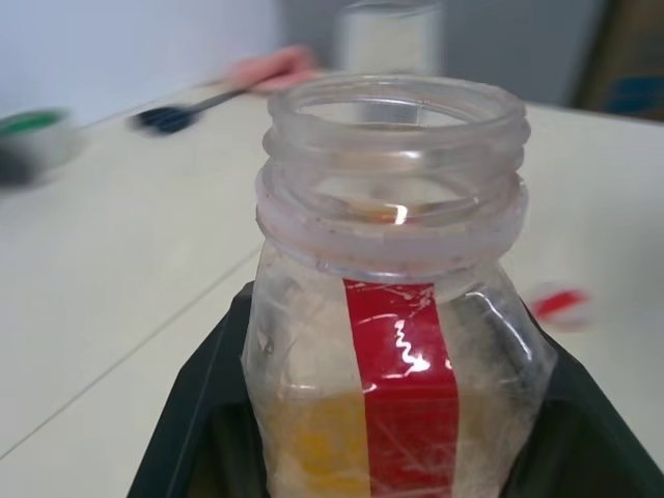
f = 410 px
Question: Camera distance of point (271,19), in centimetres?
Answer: 77.8 cm.

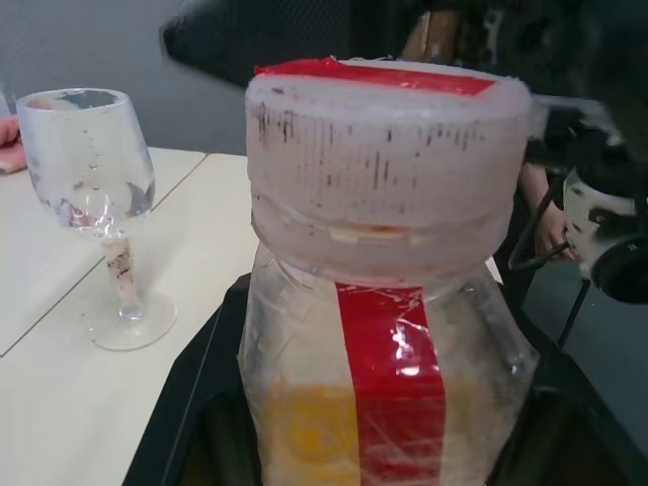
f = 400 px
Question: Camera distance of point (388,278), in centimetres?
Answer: 5.8 cm.

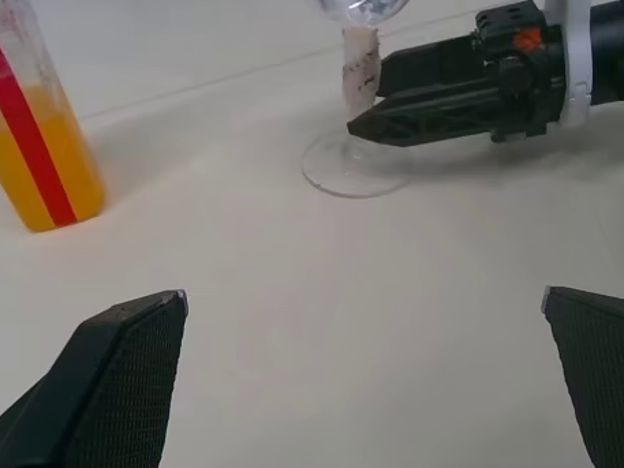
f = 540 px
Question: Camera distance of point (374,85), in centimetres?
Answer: 27.8 cm.

